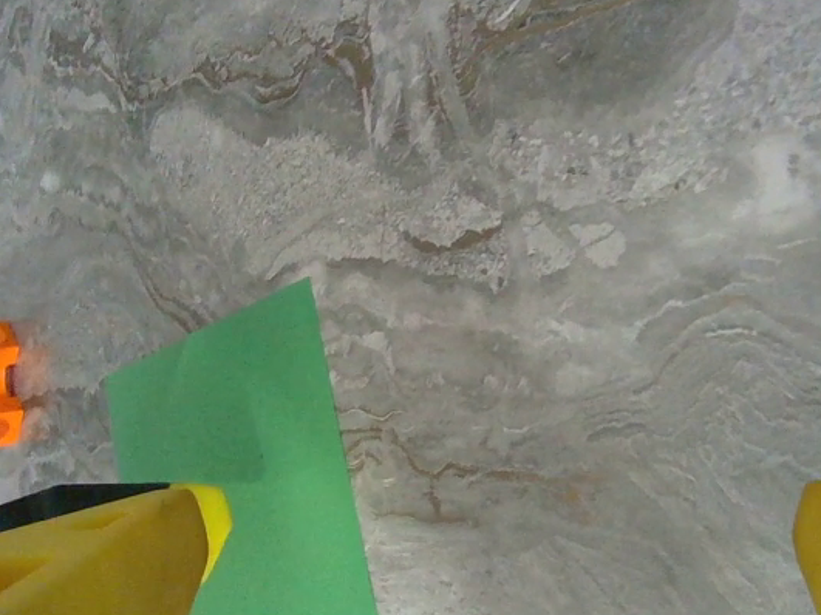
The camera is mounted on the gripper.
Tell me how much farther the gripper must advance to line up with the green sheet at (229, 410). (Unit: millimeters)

Still 149 millimeters.

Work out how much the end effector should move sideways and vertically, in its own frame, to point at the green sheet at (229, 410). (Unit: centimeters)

Move the gripper 11.8 centimeters to the left and 9.2 centimeters down.

